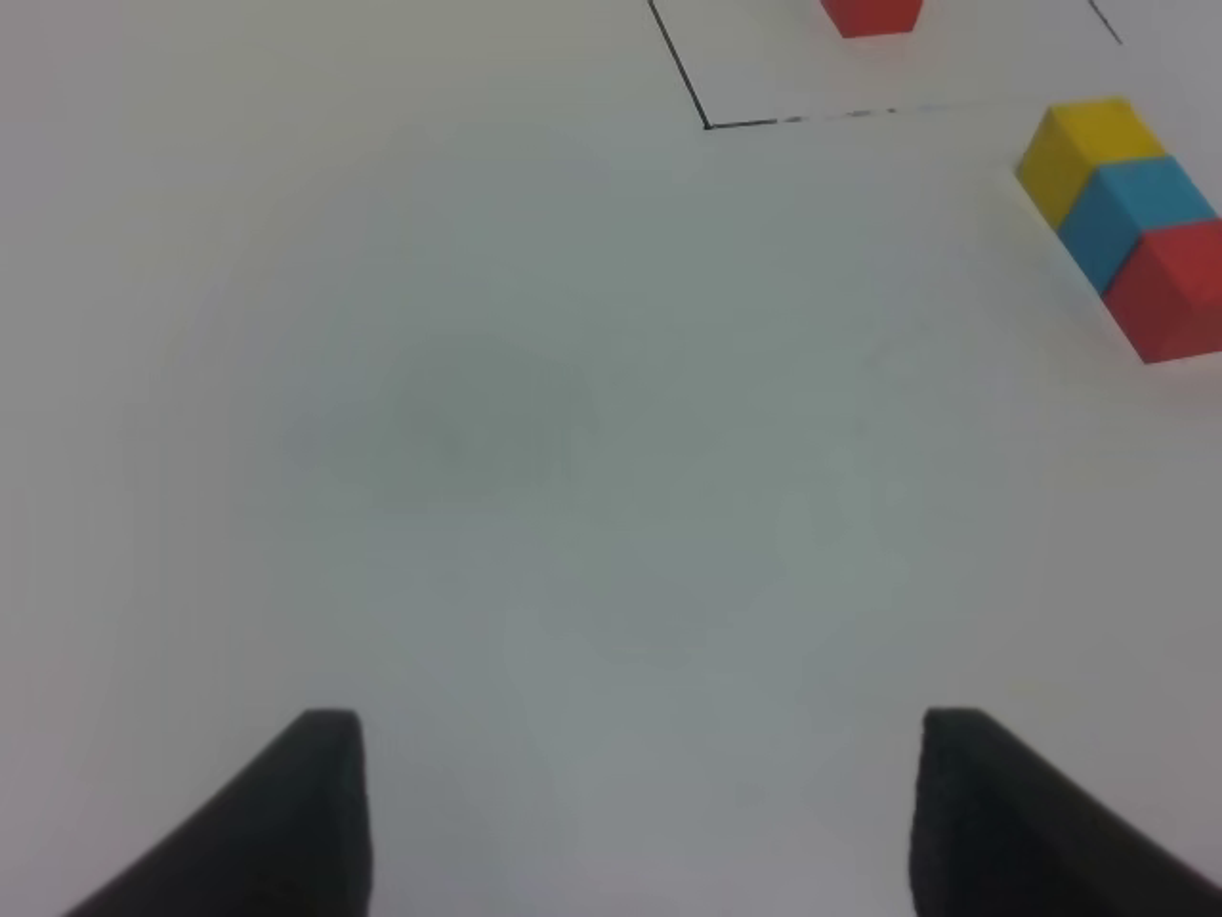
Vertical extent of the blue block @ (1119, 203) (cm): 3.7
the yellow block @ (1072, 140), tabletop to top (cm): 3.7
